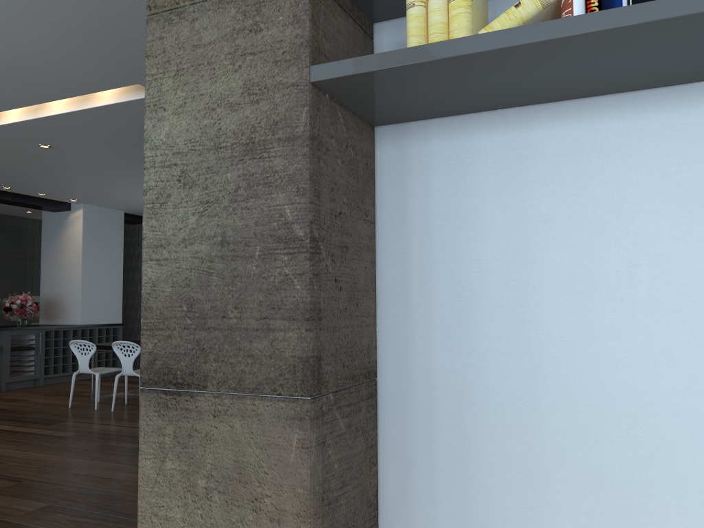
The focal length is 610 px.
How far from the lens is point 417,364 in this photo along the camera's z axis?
171 centimetres

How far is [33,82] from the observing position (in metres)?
4.83

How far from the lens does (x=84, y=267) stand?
1038cm

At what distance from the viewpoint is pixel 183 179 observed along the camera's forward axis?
1.58 meters

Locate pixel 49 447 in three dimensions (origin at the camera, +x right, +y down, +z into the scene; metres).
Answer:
(-2.65, 1.61, 5.34)

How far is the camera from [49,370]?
982cm

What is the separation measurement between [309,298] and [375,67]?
545 mm

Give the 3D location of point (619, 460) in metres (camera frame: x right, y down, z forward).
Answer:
(0.65, 0.48, 1.49)

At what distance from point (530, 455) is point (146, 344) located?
1038 millimetres

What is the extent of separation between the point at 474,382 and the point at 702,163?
2.54 feet

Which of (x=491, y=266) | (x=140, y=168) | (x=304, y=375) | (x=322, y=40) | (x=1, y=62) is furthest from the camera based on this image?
(x=140, y=168)

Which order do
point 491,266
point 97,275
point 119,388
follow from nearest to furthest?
point 491,266 < point 119,388 < point 97,275

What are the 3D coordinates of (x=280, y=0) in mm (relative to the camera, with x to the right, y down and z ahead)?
(-174, -643, 1488)

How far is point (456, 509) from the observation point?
5.38ft

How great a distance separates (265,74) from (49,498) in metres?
3.56

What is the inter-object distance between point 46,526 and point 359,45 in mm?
3173

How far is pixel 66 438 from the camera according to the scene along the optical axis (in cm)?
568

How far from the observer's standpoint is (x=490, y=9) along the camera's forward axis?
5.53ft

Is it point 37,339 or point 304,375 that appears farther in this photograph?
point 37,339

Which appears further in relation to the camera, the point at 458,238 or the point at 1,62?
the point at 1,62

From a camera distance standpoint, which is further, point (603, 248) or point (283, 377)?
point (603, 248)

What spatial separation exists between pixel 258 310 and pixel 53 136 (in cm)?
584

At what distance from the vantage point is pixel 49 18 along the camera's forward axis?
3766mm
